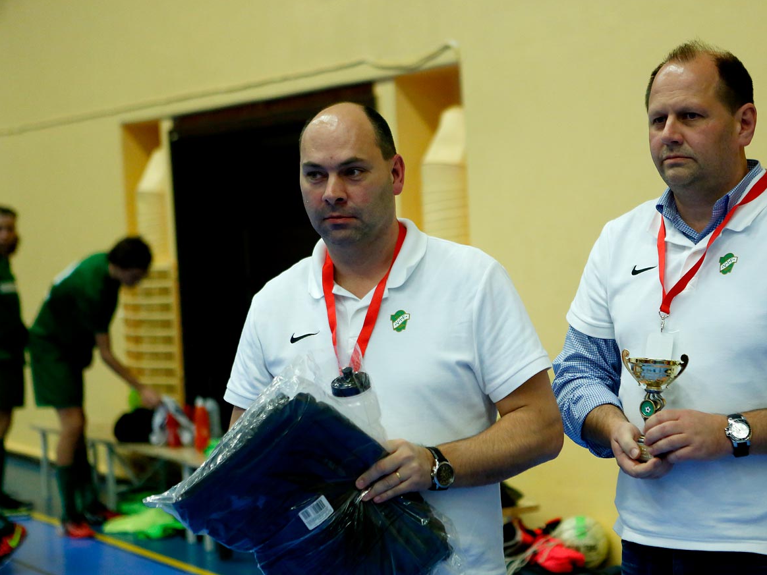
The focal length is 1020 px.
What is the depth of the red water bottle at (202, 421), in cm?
648.4
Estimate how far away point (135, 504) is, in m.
7.000
